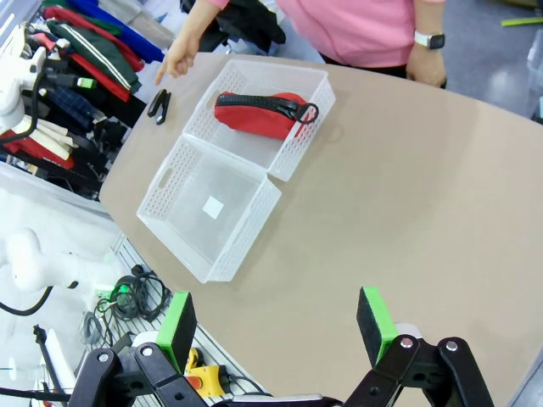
Of the surface at 97,277 and the pouch located at 259,113, nearest the camera position is the pouch located at 259,113.
The 3D distance between the pouch located at 259,113 and the stapler located at 159,103 comes to 19 in.
Comparing the surface at 387,281 and the stapler located at 159,103, the smaller distance from the camera belongs to the surface at 387,281.
distance from the surface at 354,223 to the surface at 97,277 is roughly 33 in
